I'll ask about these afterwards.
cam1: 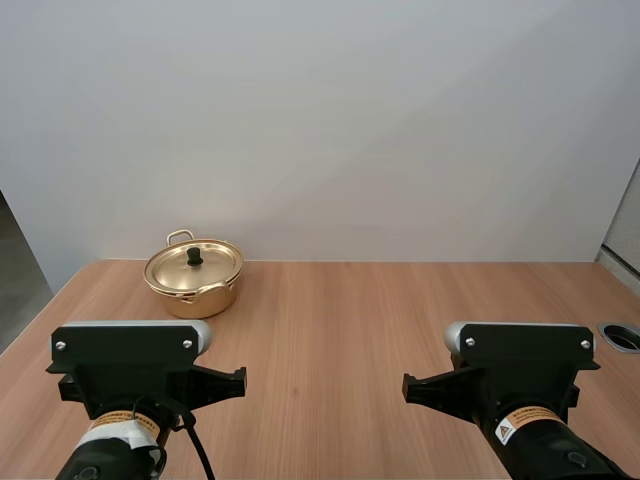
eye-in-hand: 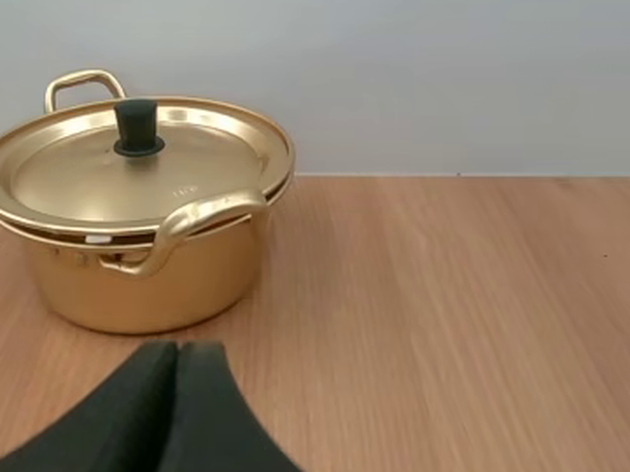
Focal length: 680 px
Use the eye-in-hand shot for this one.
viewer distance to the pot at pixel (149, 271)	30.6 centimetres
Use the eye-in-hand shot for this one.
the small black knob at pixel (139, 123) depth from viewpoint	34.7 centimetres
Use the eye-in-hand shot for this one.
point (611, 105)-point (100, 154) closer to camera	Point (100, 154)
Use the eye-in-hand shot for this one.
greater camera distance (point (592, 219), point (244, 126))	Point (592, 219)
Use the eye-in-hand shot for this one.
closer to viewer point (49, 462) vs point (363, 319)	Point (49, 462)
